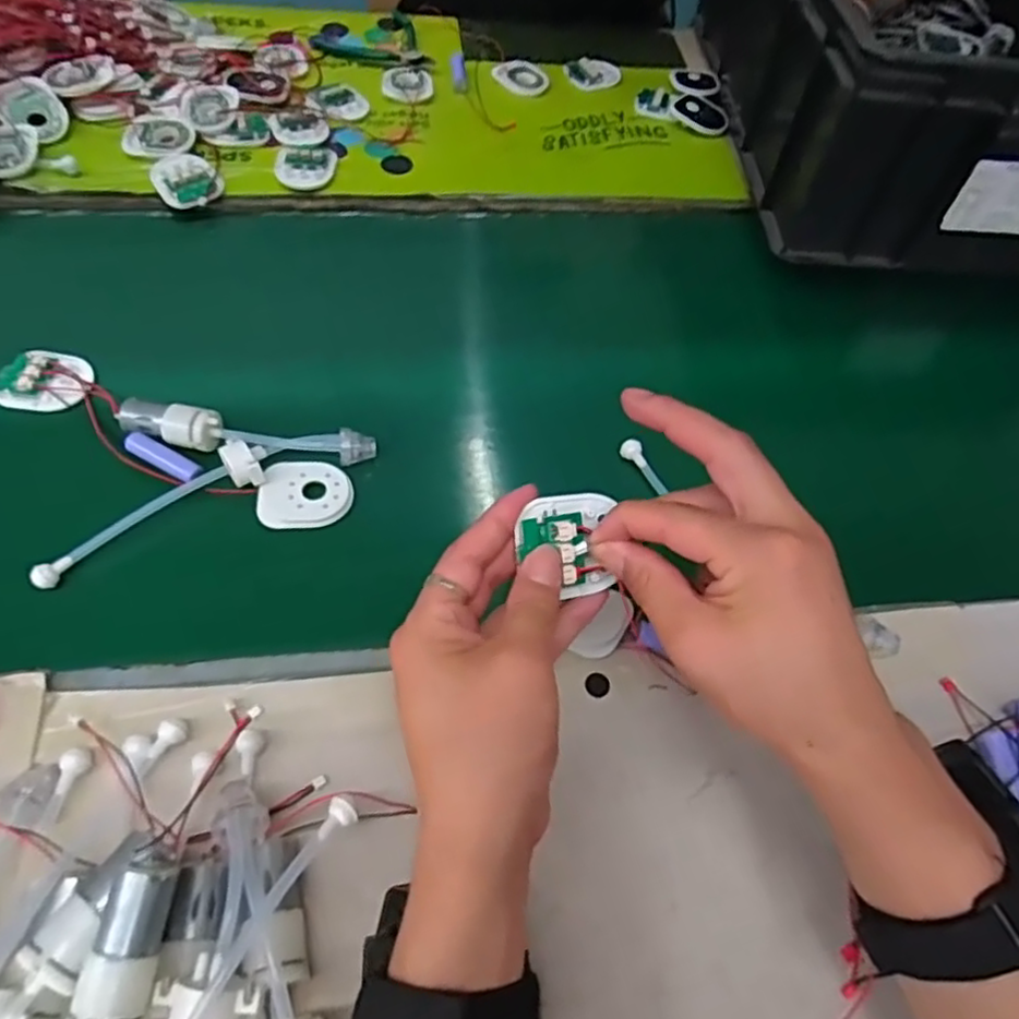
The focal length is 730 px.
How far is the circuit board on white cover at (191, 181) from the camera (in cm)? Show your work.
Opposite edges: (150, 181), (224, 181)
Real span: about 6.2 cm
Apparent span = 224 - 150 = 74 px
Distance from the camera = focal length * real span / apparent span = 730 * 6.2 / 74 = 61.2 cm
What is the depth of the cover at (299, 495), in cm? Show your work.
Opposite edges: (256, 496), (354, 496)
Real span: about 6.2 cm
Apparent span = 354 - 256 = 98 px
Distance from the camera = focal length * real span / apparent span = 730 * 6.2 / 98 = 46.2 cm
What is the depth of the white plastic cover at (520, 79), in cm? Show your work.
Opposite edges: (491, 72), (549, 84)
Real span: about 6.2 cm
Apparent span = sqrt((549 - 491)^2 + (84 - 72)^2) = 59 px
Distance from the camera = focal length * real span / apparent span = 730 * 6.2 / 59 = 76.7 cm
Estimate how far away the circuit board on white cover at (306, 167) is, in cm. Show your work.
Opposite edges: (273, 169), (337, 169)
Real span: about 5.4 cm
Apparent span = 337 - 273 = 64 px
Distance from the camera = focal length * real span / apparent span = 730 * 5.4 / 64 = 61.6 cm
